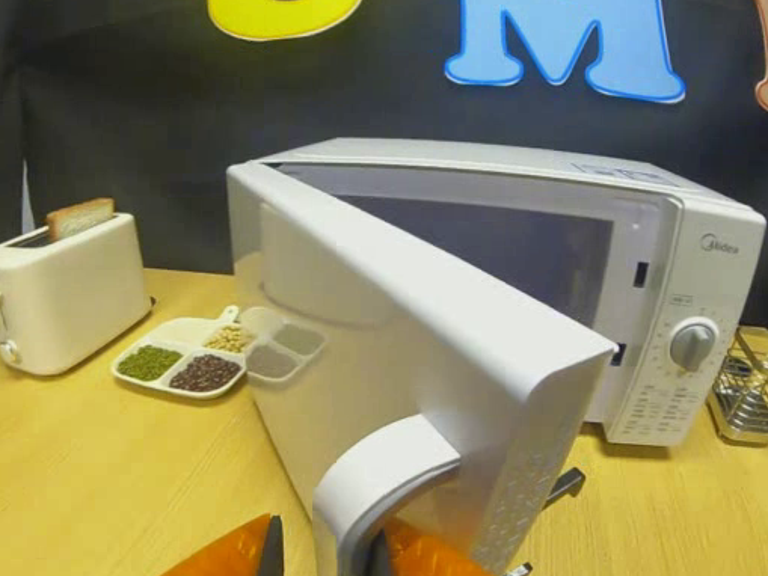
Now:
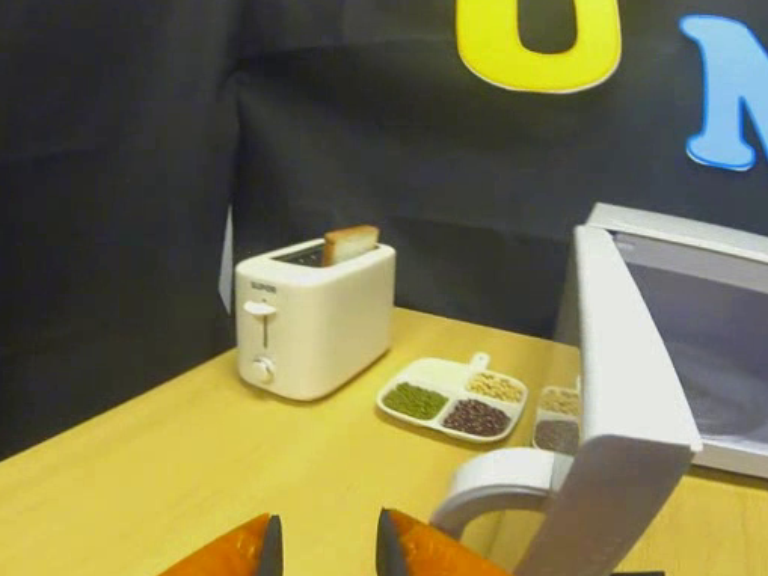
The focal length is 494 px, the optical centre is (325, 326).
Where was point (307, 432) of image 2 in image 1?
[48, 405]
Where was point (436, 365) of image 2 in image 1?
[184, 324]
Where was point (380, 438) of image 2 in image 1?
[113, 403]
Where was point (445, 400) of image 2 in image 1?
[180, 358]
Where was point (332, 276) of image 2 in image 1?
[47, 253]
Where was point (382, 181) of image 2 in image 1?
[151, 152]
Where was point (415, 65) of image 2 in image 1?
[175, 33]
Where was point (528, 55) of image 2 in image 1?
[274, 3]
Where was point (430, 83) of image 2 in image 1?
[191, 48]
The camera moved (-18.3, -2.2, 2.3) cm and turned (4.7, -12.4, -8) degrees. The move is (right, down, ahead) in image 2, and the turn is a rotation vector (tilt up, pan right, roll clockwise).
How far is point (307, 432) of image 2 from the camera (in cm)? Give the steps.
Same point in image 1: (48, 405)
Lens distortion: too large to triangulate
Estimated depth ≈ 47.9 cm
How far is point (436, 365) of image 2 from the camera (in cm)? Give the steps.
Same point in image 1: (184, 324)
Lens distortion: small
With the camera's turn undone = (184, 324) rotated by (-4.7, 12.4, 8) degrees = (293, 352)
Shift in x = 293 - 436 = -143 px
Pixels from centre = 293 - 325 = -32 px
Depth = (focal length * move right - pixels from centre * move ahead) / shift = (494 * (-18.3) - (-32) * 2.3) / (-143) = (-9040.2 - (-73.6)) / (-143) = -8966.6 / (-143) = 62.7 cm
